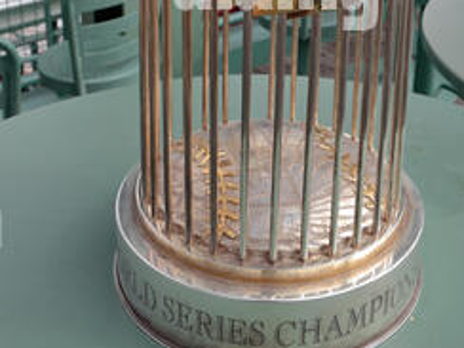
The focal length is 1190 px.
The trophy base at [267, 295] is how far from the camera? A rough figure will do.

1.01 meters

Tell me the distance from the viewpoint to the vertical gold rod at [187, 18]. A rough figure will do.

1.01 meters

